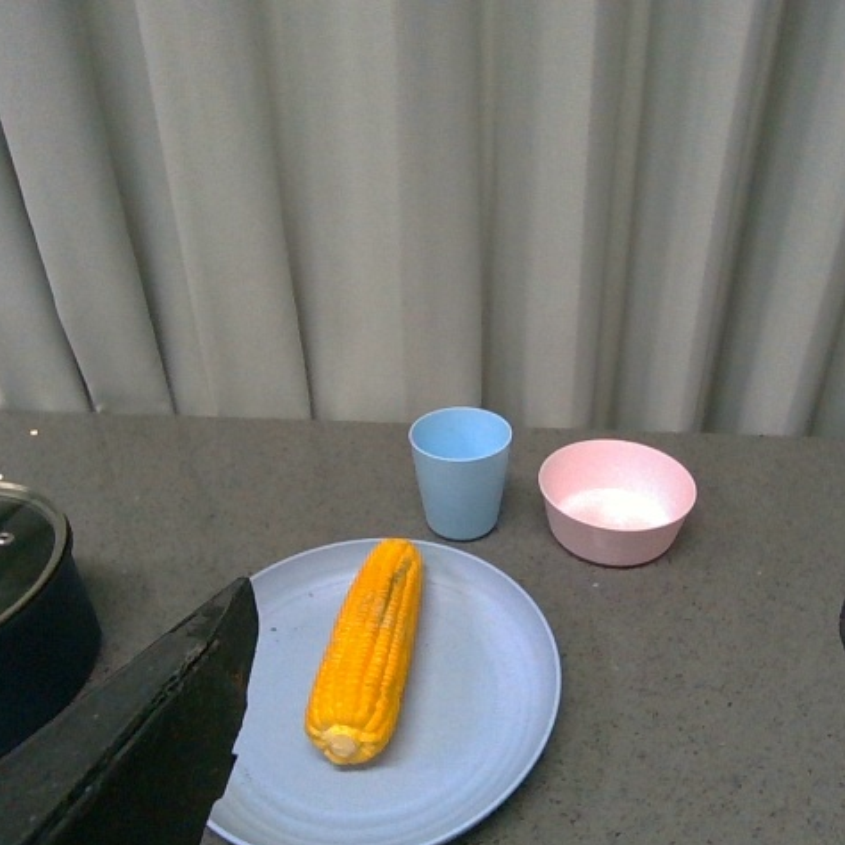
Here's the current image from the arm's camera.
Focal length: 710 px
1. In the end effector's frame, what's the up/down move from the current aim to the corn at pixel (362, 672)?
Target offset 22.9 centimetres down.
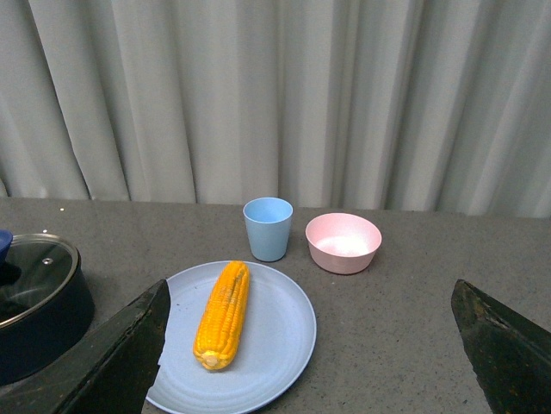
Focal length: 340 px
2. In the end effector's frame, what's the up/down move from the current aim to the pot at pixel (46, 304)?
Target offset 19.9 centimetres down.
